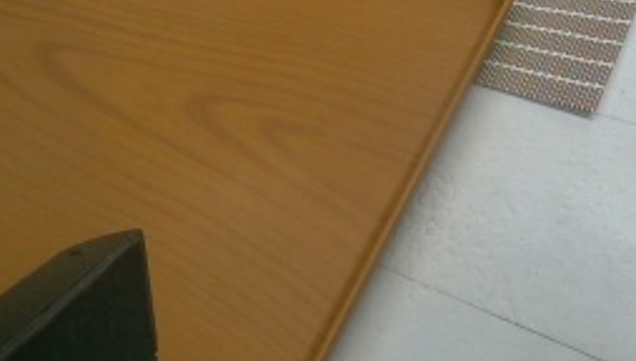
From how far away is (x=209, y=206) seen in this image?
21.7 cm

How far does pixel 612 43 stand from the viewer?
8.74 inches

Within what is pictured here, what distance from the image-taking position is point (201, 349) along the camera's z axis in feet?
0.610

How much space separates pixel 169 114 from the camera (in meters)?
0.248

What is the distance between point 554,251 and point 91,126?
20.2 cm

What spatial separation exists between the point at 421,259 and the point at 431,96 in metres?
0.071

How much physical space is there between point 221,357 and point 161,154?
9.4 centimetres

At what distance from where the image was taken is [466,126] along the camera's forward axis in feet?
0.706

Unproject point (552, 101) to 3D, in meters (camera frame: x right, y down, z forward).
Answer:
(0.094, -0.032, 0.213)

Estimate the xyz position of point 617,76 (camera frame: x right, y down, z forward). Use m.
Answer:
(0.122, -0.042, 0.213)

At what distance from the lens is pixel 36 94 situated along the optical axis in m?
0.274

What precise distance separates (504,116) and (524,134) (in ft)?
0.037

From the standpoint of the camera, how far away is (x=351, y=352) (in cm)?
17.8

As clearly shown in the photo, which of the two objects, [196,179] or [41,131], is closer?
[196,179]

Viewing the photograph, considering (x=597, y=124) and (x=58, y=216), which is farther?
(x=58, y=216)

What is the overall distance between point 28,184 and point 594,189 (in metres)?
0.230

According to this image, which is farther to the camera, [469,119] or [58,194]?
[58,194]

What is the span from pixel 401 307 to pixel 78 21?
0.743ft

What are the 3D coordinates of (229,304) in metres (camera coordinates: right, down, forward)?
(-0.031, 0.044, 0.192)

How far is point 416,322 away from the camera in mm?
178

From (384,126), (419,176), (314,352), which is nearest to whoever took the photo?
(314,352)

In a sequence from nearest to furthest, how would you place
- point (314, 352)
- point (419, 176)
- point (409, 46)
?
point (314, 352), point (419, 176), point (409, 46)

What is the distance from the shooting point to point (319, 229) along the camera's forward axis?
0.658 ft
